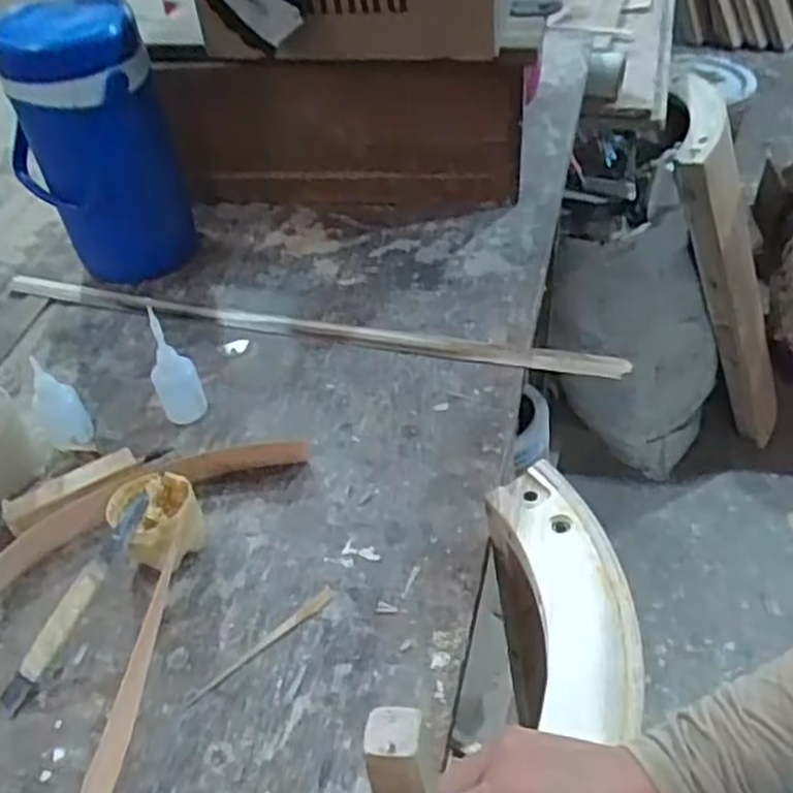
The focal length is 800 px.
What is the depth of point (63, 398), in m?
0.596
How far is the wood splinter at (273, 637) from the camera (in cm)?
49.7
